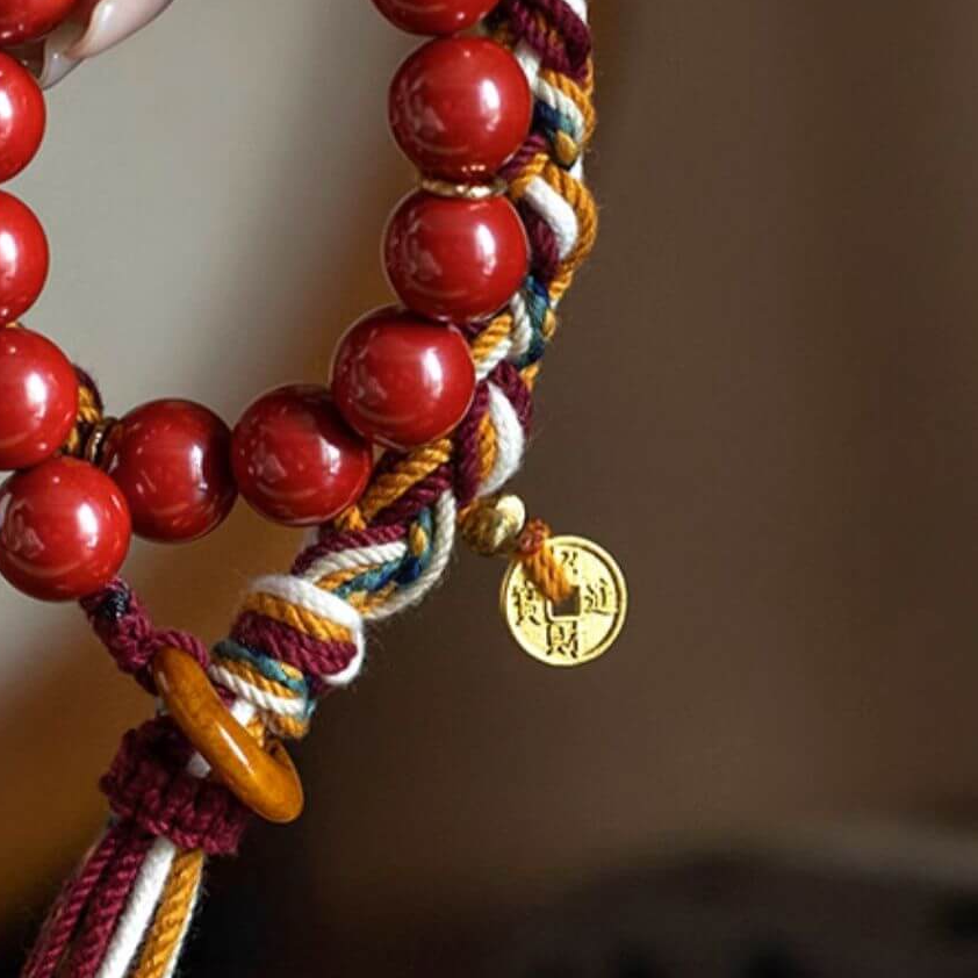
### What distance separates point [453, 481] from the camera?
Point [453, 481] sits about 34.8 cm away.

### I'd like the distance from the camera to the amber ring bead @ [225, 739].
I'd estimate 33.4 cm.

### Please tell me the depth of point [123, 899] as seen from the camera.
That's 34.4 cm.

### Say how far the amber ring bead @ [225, 739] is from point [123, 899].
roughly 2.0 cm

### Point [196, 785]: more than 60 cm from the lens or not?
No

### From the camera, how far is point [375, 496]?
Depth: 34.7 cm.

### Give me the direct distance from point [375, 496] to point [196, 785].
3.0 cm

